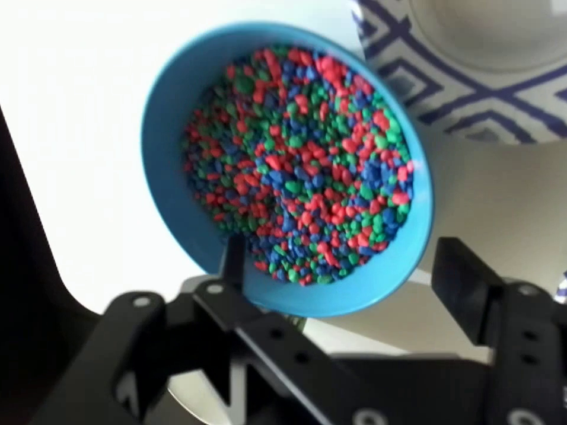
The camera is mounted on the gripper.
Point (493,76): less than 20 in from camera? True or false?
true
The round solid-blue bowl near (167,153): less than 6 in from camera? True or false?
false
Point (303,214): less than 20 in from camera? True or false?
true
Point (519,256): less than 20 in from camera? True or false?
true
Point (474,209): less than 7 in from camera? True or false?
false
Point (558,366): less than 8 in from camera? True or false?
true
